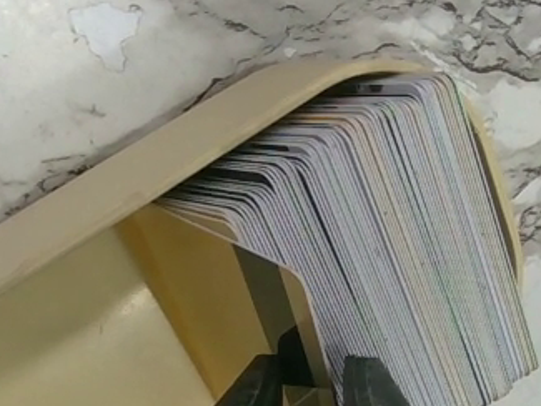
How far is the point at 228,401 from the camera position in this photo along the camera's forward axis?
0.113 m

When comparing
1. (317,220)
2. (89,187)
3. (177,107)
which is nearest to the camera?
(317,220)

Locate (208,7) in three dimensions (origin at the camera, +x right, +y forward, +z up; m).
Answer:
(-0.015, 0.187, 0.048)

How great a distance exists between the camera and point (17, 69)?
0.169 metres

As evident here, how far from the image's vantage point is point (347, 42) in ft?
0.676

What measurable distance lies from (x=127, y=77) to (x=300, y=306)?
7.6 centimetres

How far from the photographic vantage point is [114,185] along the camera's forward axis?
0.154 m

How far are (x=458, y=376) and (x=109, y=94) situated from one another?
0.344 feet

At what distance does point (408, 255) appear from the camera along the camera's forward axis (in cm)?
14.6

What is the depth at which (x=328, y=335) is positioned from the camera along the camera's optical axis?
5.61 inches

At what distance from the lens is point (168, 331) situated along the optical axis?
0.191m

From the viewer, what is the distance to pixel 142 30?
0.592 feet

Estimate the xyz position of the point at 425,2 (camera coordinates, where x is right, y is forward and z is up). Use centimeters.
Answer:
(4.6, 21.6, 5.9)

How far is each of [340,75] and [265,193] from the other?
3.5cm

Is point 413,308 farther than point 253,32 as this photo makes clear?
No

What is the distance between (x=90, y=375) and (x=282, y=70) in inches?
3.52

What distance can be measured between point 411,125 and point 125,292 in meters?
0.085

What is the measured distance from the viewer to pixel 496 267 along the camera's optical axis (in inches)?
6.13

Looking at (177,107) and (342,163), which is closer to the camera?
(342,163)

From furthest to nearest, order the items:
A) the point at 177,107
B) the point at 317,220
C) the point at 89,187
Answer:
the point at 177,107
the point at 89,187
the point at 317,220

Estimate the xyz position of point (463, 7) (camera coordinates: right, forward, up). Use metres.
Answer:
(0.059, 0.223, 0.060)

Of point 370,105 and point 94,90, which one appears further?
point 94,90
